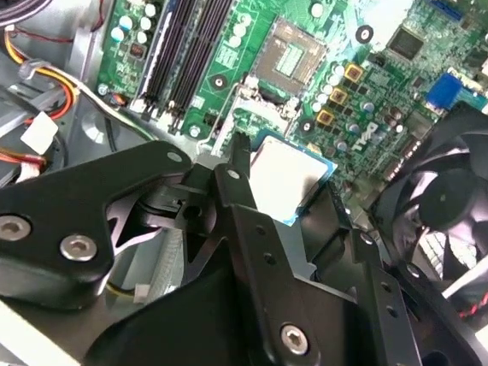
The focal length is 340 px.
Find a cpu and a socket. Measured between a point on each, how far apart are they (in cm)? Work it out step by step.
Cpu: pixel (292, 175), depth ≈ 14.7 cm
Socket: pixel (296, 51), depth ≈ 23.3 cm
Gap in the image plane ≈ 9.2 cm
Depth gap = 23.3 - 14.7 = 8.6 cm
Straight-line distance = √(gap in the image plane² + depth gap²) = √(9.2² + 8.6²) = 12.6 cm
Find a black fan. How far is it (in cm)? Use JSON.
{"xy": [453, 200], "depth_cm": 18.1}
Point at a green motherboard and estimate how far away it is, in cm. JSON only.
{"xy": [385, 89], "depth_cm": 25.1}
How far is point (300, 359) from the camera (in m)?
0.059
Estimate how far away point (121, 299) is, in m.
0.252
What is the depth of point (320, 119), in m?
0.255
